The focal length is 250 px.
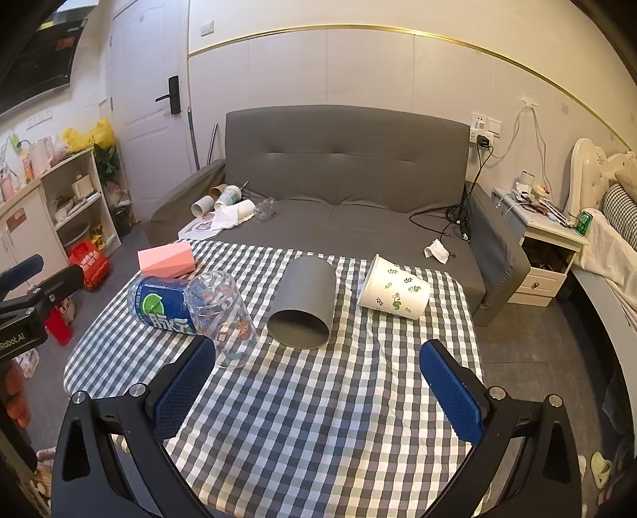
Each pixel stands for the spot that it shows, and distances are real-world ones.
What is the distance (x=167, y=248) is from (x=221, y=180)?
93.6 cm

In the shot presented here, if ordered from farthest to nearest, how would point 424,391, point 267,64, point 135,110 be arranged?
point 135,110
point 267,64
point 424,391

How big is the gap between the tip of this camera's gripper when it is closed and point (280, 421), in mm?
146

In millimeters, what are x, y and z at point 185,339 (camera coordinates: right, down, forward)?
(-177, 95, 282)

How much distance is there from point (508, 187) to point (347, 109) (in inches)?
35.87

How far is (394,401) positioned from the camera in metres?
0.222

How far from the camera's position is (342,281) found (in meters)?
0.367

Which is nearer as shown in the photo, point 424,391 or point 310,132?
point 424,391

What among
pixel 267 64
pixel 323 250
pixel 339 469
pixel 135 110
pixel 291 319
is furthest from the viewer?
pixel 135 110

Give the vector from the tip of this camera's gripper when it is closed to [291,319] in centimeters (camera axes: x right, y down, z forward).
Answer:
(-3.5, 2.8, 17.2)

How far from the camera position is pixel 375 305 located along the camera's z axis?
295mm

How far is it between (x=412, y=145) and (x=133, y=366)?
1122 millimetres

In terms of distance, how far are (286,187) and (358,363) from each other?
0.981 meters

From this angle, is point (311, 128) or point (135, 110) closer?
point (311, 128)

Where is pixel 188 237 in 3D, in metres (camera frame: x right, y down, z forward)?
(-0.518, -0.119, 0.872)

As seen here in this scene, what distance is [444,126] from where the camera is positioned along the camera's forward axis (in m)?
0.819

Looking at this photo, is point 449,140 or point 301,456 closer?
point 301,456

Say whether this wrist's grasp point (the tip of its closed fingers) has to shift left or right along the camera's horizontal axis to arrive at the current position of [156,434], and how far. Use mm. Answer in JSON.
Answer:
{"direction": "left", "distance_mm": 50}

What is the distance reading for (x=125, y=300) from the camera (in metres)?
0.326

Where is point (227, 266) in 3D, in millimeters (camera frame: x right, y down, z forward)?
(-158, -2, 403)

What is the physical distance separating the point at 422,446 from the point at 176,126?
173.1 cm

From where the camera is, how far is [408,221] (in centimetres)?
95.6

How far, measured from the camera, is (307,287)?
0.878 feet

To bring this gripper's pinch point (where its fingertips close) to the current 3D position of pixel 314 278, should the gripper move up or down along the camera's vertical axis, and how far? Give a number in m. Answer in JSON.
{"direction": "up", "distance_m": 0.024}

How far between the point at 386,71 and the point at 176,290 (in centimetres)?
114.5

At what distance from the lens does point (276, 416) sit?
212mm

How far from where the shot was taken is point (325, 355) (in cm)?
27.3
